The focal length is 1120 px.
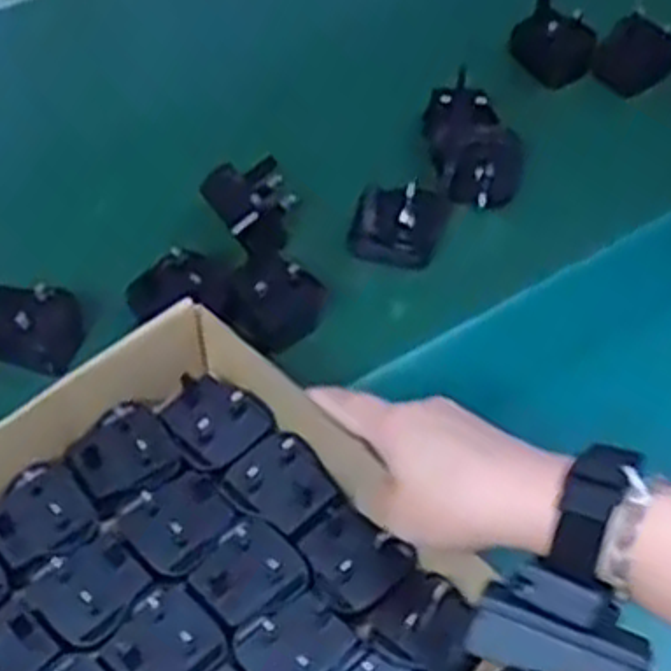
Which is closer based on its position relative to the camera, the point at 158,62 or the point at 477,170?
the point at 477,170

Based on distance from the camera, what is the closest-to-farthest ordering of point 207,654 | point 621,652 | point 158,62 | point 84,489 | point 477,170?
point 621,652 < point 207,654 < point 84,489 < point 477,170 < point 158,62

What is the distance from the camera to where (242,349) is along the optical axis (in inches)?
21.76

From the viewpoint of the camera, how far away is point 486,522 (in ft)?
1.471

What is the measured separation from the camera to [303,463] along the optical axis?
1.786 feet

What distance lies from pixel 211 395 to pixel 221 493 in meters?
0.057

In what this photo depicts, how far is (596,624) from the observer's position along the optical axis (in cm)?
41.5

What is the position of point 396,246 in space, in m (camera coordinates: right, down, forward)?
(0.036, -0.052, 0.660)

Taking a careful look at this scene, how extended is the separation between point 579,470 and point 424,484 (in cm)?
6.7

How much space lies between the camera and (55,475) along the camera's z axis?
54.0 cm

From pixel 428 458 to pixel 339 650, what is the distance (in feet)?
0.335

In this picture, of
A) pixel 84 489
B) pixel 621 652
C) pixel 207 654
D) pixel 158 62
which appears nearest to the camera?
pixel 621 652

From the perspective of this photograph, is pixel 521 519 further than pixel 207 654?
No

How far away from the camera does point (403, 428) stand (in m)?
0.481

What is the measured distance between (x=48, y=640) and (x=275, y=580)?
0.341 feet

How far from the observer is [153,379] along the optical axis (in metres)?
0.574

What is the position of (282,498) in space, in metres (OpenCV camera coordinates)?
(-0.025, 0.078, 0.535)

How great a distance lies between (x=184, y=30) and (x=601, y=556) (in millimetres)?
648

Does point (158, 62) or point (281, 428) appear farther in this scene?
point (158, 62)

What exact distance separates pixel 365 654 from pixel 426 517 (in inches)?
2.97

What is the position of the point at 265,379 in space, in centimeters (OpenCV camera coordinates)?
(-3.4, 2.2, 55.6)

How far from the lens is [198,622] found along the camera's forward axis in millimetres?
501

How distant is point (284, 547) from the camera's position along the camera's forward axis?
52.1 centimetres
